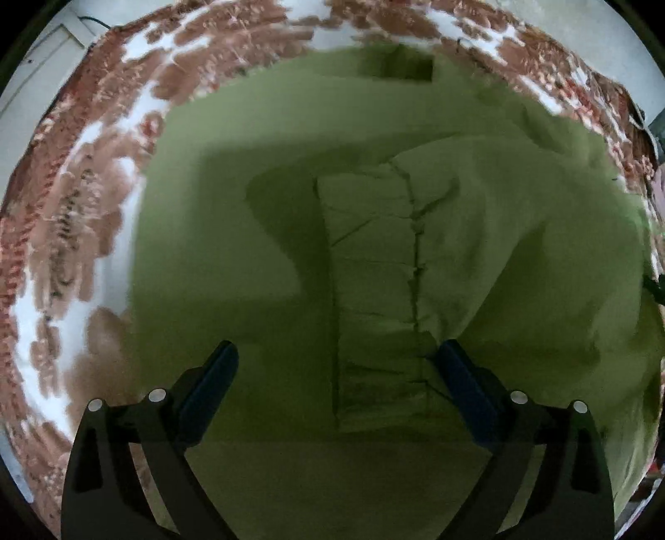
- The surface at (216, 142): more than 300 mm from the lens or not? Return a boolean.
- false
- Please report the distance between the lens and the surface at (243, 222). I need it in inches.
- 5.3 in
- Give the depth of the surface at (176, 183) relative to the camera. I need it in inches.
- 5.7 in
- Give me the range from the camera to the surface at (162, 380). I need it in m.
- 0.114 m
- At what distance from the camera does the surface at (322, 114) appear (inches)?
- 5.5 in
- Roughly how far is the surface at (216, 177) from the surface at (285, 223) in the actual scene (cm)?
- 6.2 cm
